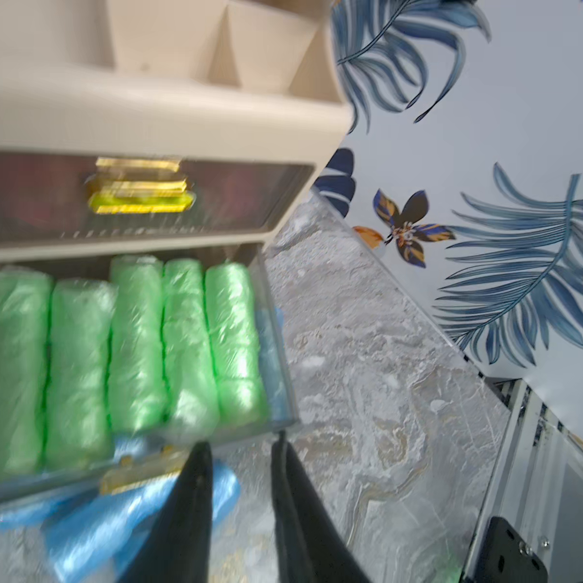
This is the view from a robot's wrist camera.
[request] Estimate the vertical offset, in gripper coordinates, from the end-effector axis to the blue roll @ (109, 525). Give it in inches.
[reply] 6.3 inches down
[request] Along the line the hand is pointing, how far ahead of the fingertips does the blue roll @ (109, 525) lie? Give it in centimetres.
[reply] 6.8 centimetres
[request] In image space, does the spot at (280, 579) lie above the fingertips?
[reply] no
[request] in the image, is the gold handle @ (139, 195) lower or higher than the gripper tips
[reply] higher
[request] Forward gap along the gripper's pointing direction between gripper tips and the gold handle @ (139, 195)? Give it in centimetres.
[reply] 9.4 centimetres
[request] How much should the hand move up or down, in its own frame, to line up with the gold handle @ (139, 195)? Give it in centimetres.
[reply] 5.1 centimetres up
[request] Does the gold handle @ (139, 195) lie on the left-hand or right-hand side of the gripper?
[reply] left
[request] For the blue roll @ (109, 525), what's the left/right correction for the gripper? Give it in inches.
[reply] 3.8 inches to the left
